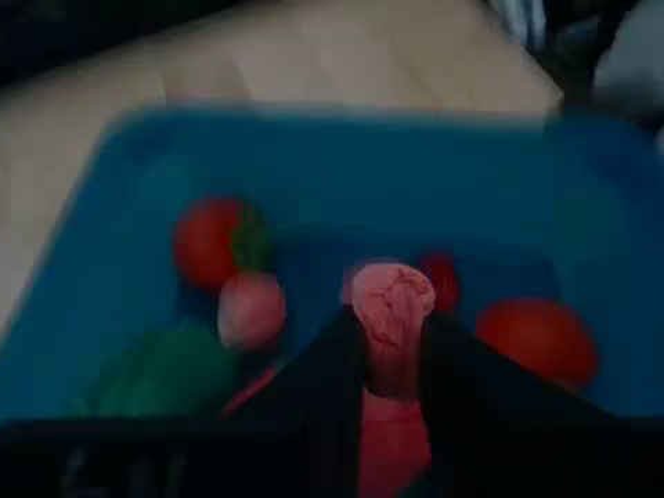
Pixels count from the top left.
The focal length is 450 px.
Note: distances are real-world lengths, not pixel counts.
Q1. Can you estimate how far the point at <13, 275> is from the point at <213, 28>?
A1. 8.5 in

Q2. The point at <13, 275> or the point at <213, 28>, farther from camera?
A2. the point at <213, 28>

Q3. Compute the depth of the point at <61, 314> in camera coordinates.
A3. 5.8 in

Q4. Distance of the point at <109, 313> from the lens?
A4. 6.4 in

Q5. What is the distance between the point at <123, 246> and the point at <109, 313>, measured point to point?
A5. 1.0 in

Q6. What is the distance between the camera and the point at <224, 141>?
A6. 7.5 in

